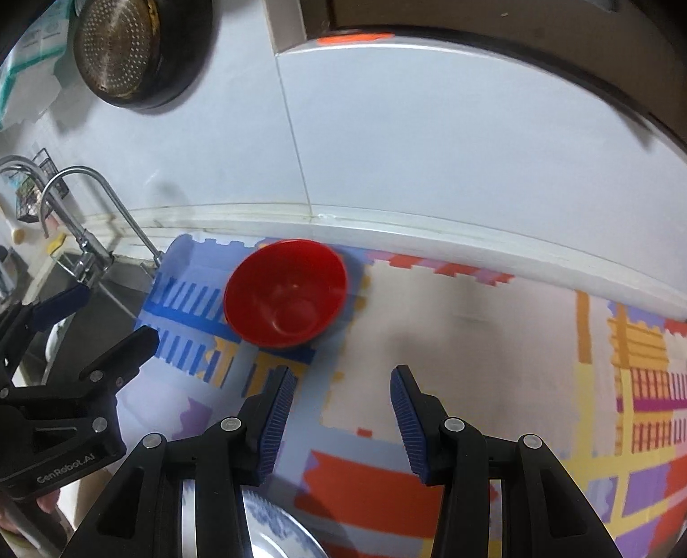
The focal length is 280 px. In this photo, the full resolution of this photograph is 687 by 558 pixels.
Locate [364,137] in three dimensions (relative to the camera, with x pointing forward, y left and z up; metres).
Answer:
(0.235, -0.020, 0.133)

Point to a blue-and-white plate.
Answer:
(275, 541)

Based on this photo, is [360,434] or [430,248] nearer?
[360,434]

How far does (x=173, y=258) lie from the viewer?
34.9 cm

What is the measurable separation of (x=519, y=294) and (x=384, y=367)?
17.9cm

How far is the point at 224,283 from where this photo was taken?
33.9cm

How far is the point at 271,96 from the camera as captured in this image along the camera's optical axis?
21.5 cm

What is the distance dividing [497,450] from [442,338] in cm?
20.5

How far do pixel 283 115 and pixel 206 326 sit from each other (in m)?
0.251

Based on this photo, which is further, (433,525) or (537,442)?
(433,525)

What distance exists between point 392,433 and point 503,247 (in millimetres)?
231

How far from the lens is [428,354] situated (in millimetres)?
254

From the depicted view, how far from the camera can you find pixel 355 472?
0.196 m

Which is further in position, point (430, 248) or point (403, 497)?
point (430, 248)

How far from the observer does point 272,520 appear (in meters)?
0.152

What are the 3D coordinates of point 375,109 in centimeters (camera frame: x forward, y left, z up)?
(20.8, -2.8, 14.9)

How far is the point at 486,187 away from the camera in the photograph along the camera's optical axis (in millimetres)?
236

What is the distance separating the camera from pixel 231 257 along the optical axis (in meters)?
0.355
